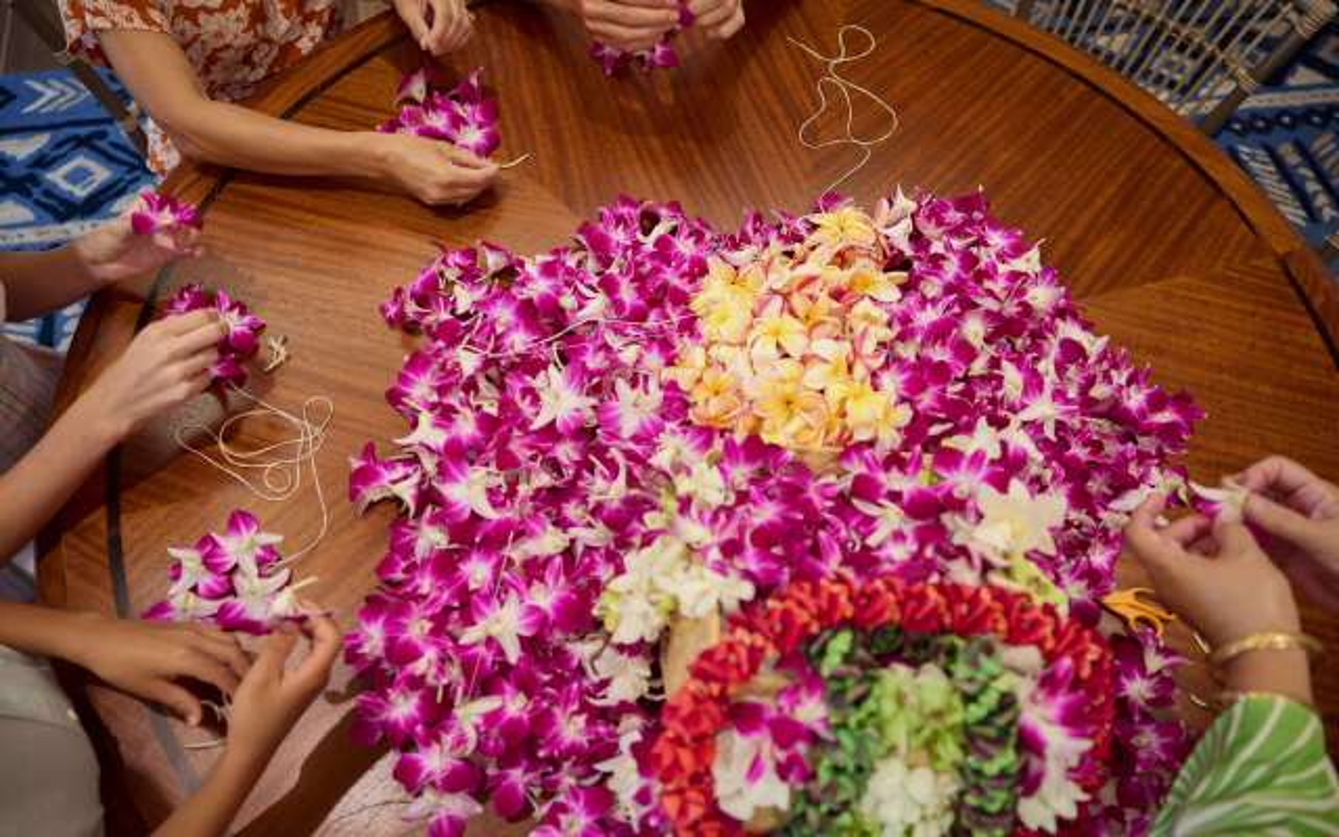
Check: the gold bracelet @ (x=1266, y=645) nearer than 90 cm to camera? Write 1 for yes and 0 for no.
1

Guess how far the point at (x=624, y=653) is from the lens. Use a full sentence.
Seen from the camera, the point at (x=624, y=653) lies at a depth of 74.9 cm.

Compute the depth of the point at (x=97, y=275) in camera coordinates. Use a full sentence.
Along the camera's viewing axis, the point at (x=97, y=275) is 96.9 cm out.

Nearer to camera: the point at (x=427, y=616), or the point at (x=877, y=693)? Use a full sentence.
Of the point at (x=427, y=616) and the point at (x=877, y=693), the one in front from the camera's view is the point at (x=877, y=693).

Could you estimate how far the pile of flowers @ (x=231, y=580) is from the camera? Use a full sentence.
The z-distance from the camera to the pile of flowers @ (x=231, y=580) is 82.9 cm.

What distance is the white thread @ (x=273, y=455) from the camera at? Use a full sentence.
The white thread @ (x=273, y=455) sits 90.3 cm from the camera.

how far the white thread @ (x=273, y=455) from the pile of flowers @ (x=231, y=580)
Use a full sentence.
As the crow flies, the white thread @ (x=273, y=455) to the pile of flowers @ (x=231, y=580) is 12.5 cm.

